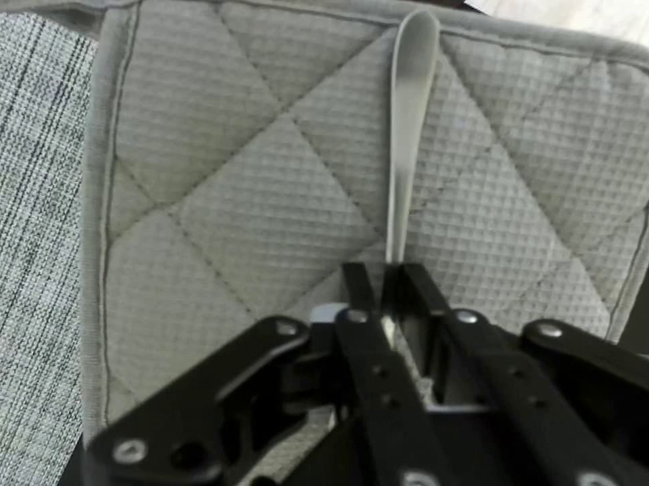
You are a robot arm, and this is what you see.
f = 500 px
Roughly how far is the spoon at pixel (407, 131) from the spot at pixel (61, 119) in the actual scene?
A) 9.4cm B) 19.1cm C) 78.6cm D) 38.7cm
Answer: B
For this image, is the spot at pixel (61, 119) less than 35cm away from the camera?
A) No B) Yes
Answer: B
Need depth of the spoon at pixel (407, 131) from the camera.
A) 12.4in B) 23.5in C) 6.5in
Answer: C
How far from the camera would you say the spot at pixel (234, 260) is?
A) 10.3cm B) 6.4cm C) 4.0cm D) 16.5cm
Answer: D
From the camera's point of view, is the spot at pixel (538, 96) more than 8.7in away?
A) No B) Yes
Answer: A
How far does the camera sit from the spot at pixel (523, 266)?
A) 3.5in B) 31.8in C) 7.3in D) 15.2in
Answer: C
